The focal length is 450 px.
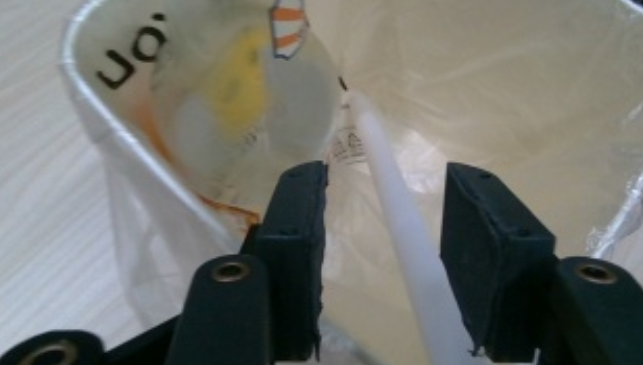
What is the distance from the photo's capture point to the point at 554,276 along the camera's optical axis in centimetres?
7.0

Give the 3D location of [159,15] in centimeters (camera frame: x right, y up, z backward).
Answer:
(-5.5, 5.7, -15.6)

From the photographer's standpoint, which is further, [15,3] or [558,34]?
[15,3]

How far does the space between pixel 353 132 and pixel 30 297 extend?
19.5 cm

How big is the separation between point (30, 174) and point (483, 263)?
0.898 feet

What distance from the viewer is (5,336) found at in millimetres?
230

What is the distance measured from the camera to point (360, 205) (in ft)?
0.852

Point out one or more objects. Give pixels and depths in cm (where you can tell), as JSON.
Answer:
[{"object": "white stick", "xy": [406, 242]}, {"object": "bottle", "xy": [239, 76]}, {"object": "thin plastic bag", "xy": [635, 211], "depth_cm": 11.8}]

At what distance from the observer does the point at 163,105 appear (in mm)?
162

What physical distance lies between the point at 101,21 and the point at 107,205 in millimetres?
148

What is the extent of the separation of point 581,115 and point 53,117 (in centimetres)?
29.4

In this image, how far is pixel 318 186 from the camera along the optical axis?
9.4cm

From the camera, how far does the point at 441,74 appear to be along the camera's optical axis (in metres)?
0.237

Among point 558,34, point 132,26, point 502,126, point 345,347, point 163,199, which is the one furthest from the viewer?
point 502,126

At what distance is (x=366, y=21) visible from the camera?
240mm

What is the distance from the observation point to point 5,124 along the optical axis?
28.2 cm

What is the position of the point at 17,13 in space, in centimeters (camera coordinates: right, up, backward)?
(-21.0, 11.7, -32.0)

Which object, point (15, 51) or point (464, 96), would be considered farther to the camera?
point (15, 51)
